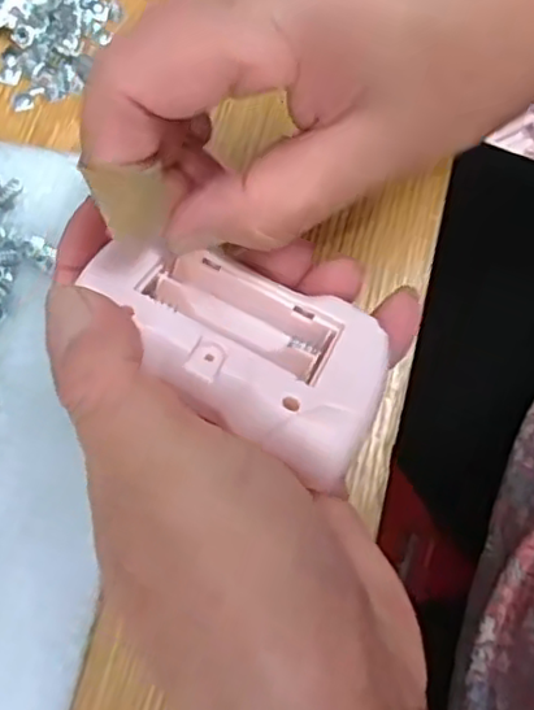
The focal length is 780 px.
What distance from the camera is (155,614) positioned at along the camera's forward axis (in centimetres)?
16.1

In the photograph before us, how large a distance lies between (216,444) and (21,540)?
10.9 centimetres

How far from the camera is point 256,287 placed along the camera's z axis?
0.220 m

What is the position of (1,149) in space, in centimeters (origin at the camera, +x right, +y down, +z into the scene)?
(-10.0, -7.7, 27.6)

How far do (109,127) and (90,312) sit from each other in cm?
4.6

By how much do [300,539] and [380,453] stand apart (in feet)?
0.361

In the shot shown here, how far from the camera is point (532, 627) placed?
0.326 metres

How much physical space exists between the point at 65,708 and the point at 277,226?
15.3 centimetres

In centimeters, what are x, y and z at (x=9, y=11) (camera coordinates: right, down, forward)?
(-10.4, -13.9, 28.7)

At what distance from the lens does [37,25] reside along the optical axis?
0.952ft

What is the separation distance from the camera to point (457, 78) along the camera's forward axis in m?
0.175

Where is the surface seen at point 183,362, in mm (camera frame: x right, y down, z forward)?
(-22, 1, 200)

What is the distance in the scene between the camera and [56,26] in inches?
11.49

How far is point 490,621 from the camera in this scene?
1.091 ft

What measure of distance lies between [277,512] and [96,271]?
8.5 cm

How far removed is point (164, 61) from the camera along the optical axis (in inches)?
6.23

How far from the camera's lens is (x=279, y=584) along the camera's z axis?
0.160 m
